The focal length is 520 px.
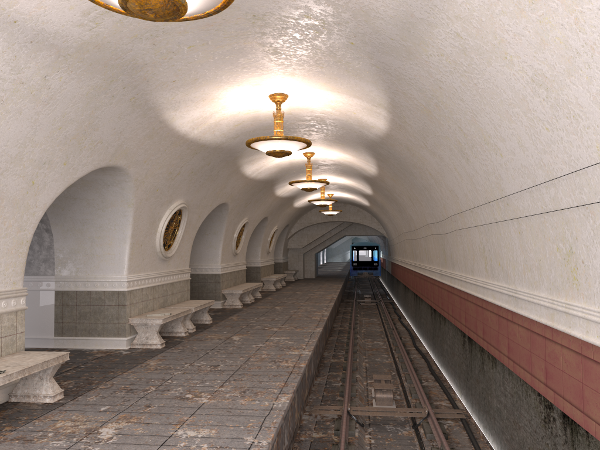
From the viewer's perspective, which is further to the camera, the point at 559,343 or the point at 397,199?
the point at 397,199

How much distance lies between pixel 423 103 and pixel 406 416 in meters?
5.37

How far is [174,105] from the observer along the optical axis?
7165mm

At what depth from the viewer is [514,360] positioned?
5.69m

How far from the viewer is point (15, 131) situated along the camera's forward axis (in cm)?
518

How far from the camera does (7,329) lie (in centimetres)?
580

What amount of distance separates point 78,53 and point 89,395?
374 cm

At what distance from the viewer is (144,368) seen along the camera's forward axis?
7.28 m

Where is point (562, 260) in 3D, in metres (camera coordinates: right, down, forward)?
(2.12, 0.29, 4.20)

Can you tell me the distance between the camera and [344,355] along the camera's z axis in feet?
41.4

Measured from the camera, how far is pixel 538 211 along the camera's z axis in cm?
451

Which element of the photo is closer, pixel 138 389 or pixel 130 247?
pixel 138 389

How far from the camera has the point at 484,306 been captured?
6995 millimetres

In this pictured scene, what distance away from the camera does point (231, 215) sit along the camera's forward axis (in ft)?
47.7

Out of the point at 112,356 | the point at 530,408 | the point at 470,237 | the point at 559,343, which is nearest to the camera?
the point at 559,343

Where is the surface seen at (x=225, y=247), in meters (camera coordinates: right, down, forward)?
(-2.17, 0.66, 15.09)

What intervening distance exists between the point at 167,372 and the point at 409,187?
6.27 m

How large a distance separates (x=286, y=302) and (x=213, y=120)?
8.95 meters

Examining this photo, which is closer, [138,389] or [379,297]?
[138,389]

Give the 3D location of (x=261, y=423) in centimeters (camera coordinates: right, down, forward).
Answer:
(-37, 190, 497)

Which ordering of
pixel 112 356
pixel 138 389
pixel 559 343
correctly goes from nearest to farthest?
pixel 559 343
pixel 138 389
pixel 112 356

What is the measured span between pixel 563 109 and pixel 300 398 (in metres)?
4.86

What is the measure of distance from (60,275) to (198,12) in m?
6.93
